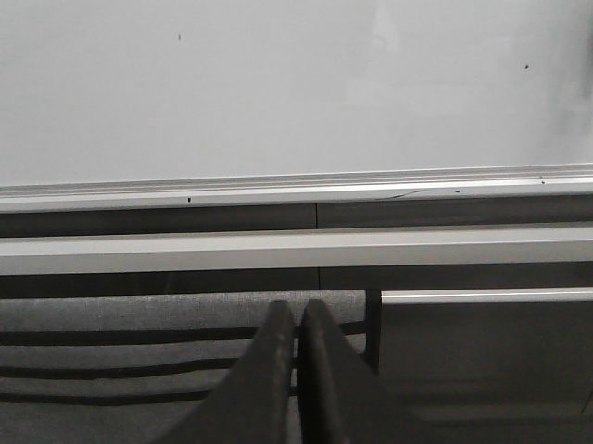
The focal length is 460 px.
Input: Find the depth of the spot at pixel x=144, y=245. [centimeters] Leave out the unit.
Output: 30.6
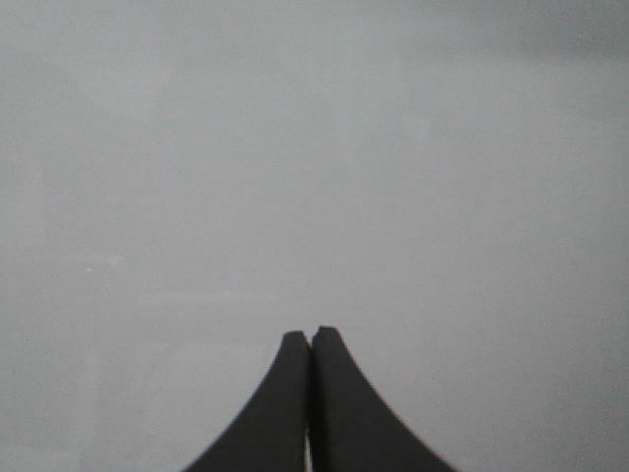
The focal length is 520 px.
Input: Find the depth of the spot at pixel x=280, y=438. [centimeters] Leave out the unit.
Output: 7.4
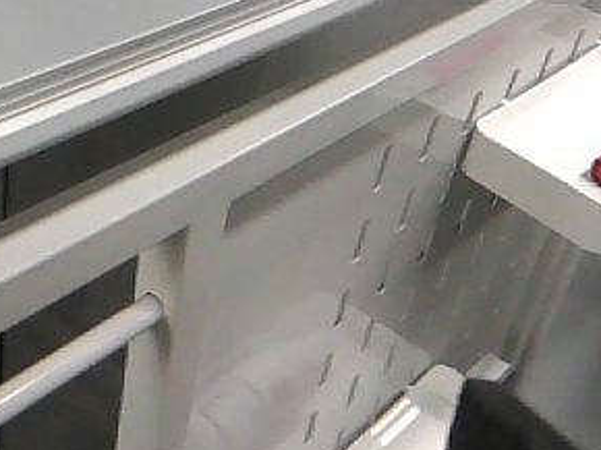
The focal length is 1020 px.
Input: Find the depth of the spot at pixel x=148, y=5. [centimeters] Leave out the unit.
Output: 25.3
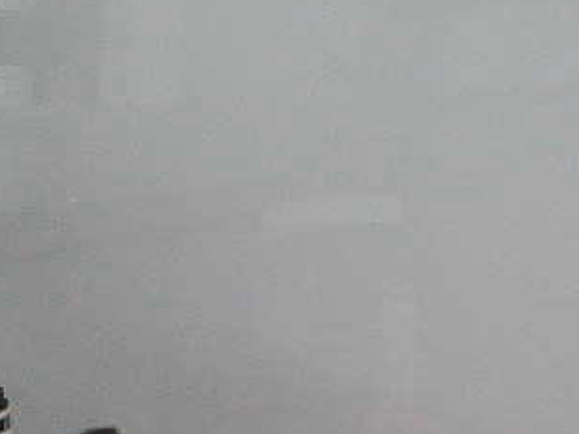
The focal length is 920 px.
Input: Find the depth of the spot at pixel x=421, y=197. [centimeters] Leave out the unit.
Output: 26.8
